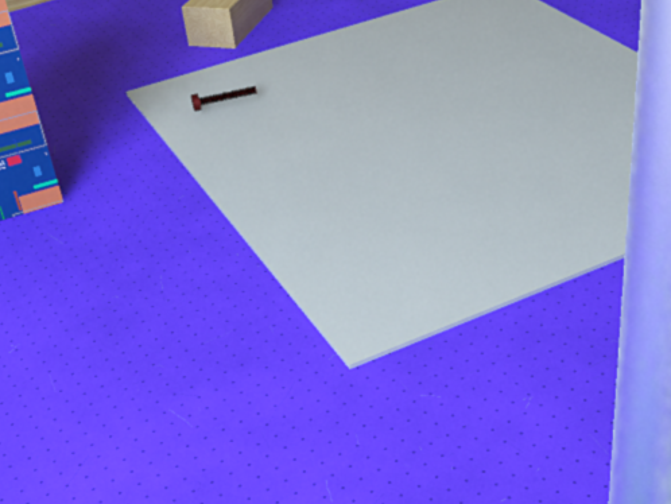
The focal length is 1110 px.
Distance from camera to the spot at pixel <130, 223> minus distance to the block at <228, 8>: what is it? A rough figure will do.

Approximately -16 cm.

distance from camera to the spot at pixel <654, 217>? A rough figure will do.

Approximately 25 cm.

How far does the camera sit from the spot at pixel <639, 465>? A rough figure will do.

Approximately 29 cm.

